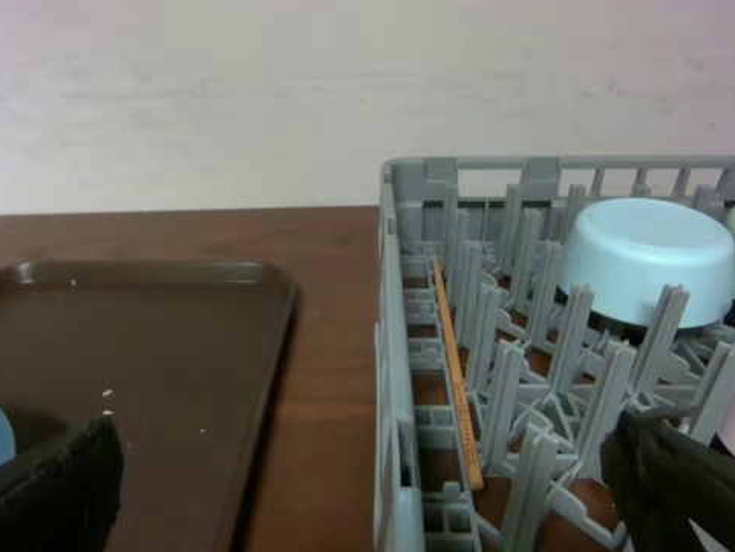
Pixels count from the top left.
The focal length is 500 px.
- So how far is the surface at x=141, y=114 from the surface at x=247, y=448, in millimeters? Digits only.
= 431
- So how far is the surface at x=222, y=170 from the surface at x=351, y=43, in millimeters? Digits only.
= 210
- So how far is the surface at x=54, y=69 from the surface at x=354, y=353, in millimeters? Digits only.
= 463
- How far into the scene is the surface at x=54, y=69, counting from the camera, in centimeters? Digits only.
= 53
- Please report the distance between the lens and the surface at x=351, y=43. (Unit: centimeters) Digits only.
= 53
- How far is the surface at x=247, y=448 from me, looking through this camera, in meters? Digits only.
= 0.29
